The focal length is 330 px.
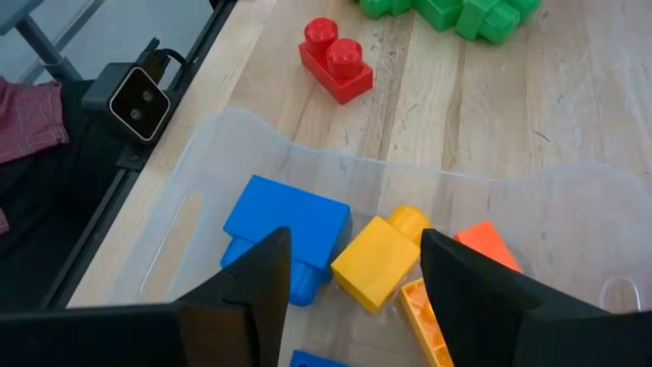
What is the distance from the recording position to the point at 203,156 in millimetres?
256

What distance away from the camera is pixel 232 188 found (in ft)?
0.785

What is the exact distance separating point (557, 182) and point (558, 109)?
0.062 m

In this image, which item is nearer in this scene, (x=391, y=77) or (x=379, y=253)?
(x=379, y=253)

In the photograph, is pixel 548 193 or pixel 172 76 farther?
pixel 172 76

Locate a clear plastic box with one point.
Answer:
[336, 194]

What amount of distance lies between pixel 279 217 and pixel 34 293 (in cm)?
46.7

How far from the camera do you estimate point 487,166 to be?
0.732 feet

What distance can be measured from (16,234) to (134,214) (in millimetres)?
384

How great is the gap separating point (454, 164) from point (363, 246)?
0.099m

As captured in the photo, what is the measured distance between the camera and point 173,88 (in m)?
0.293

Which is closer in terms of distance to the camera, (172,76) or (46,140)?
(172,76)

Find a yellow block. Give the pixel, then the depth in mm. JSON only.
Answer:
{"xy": [382, 259], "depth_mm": 168}

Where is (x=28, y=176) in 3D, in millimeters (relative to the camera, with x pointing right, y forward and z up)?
(-451, 489, 13)

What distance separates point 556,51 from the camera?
26.1cm

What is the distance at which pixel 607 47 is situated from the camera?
0.257 meters

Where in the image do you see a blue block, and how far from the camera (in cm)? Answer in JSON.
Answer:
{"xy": [287, 209], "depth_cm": 18.5}

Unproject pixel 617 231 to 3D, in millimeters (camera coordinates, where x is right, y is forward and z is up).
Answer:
(173, 194, -28)

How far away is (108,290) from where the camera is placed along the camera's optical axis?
216 mm

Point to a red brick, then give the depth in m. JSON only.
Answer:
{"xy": [336, 59], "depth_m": 0.238}

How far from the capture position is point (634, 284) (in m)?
0.180
